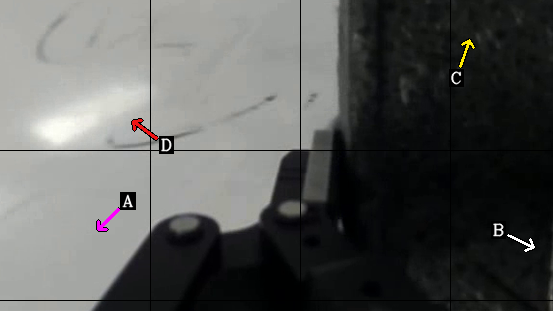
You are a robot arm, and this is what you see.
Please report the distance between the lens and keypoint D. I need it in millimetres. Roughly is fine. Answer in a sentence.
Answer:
It's roughly 176 millimetres from the lens.
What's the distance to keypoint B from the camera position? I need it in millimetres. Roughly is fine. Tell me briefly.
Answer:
144 millimetres, roughly.
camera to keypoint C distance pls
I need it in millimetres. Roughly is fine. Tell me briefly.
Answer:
136 millimetres or so.
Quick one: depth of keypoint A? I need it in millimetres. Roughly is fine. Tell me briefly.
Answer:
About 182 millimetres.
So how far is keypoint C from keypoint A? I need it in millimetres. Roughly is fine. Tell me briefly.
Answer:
About 103 millimetres.
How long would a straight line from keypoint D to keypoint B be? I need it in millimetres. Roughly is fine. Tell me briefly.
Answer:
Around 98 millimetres.
